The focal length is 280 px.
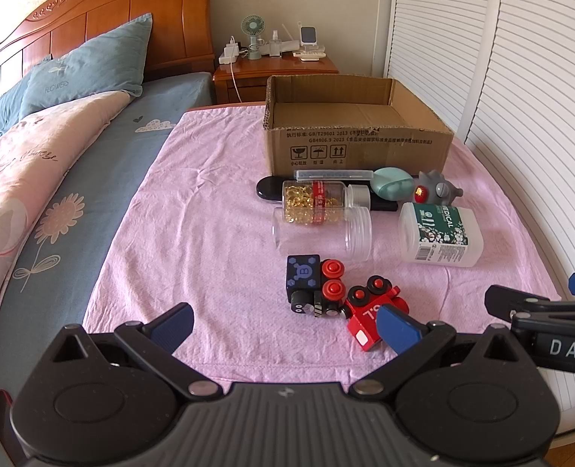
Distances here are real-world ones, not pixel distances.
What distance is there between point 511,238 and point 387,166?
20.4cm

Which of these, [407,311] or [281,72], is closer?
[407,311]

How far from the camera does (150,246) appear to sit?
0.992 ft

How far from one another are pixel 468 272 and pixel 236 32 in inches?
53.54

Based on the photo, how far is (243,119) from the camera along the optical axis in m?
0.502

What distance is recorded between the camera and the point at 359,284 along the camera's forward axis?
264 millimetres

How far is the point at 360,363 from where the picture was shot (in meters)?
0.210

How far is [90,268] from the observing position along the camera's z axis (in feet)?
1.231

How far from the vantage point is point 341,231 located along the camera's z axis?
308 mm

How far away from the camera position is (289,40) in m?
1.129

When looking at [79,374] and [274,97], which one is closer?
[79,374]

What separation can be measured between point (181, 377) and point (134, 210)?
341 millimetres

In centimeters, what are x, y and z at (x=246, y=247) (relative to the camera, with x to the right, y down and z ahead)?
(-4.4, 1.4, 29.9)

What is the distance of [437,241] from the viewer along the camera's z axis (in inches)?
9.70

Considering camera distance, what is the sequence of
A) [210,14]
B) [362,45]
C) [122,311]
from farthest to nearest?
[362,45] → [210,14] → [122,311]

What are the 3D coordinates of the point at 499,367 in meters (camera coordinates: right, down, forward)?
(0.057, 0.035, 0.052)

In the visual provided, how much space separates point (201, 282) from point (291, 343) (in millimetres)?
109

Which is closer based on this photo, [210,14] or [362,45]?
[210,14]

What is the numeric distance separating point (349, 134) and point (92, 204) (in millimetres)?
511

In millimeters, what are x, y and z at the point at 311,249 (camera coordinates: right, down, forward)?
(25, 17, 294)

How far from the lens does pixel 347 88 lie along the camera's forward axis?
50.0cm

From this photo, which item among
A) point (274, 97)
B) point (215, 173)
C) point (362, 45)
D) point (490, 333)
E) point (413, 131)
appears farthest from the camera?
point (362, 45)

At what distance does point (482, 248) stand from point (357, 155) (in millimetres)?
191
